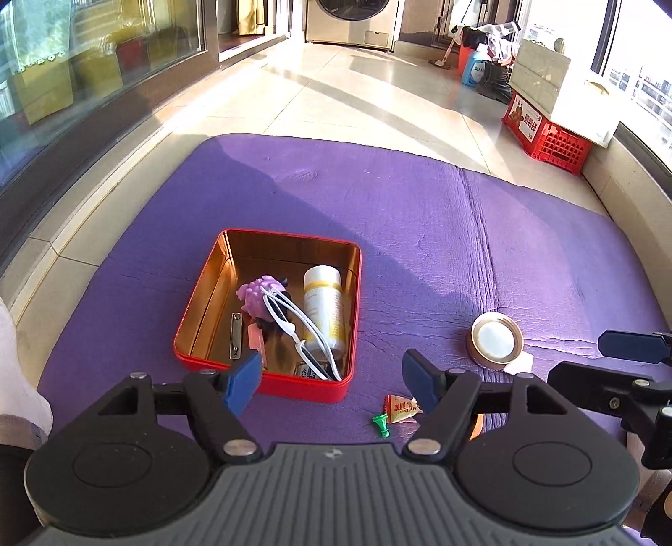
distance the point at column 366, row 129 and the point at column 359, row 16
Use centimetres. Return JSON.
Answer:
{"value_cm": 153.3}
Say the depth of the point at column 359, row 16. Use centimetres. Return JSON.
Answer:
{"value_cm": 152.4}
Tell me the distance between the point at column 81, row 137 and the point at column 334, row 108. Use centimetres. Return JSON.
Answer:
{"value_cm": 72.1}
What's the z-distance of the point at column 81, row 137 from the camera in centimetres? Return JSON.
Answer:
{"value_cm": 49.8}
